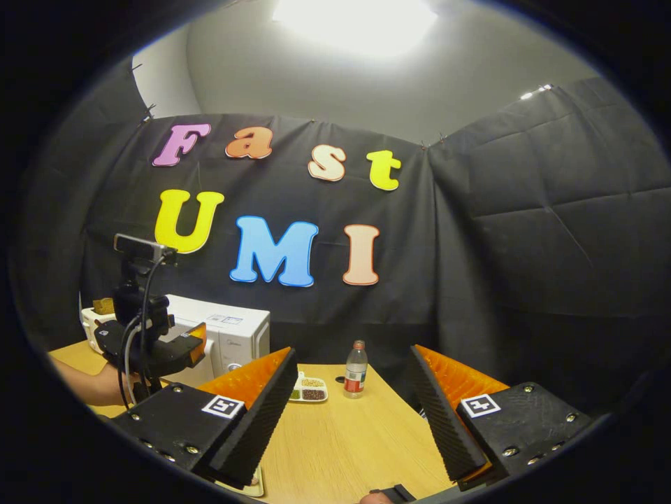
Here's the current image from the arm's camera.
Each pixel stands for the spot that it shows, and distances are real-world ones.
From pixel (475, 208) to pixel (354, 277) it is 0.611 m.
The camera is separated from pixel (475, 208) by 0.738 m.
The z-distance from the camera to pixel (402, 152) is 1.149 m.
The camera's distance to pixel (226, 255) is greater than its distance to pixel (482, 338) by 0.216 m.
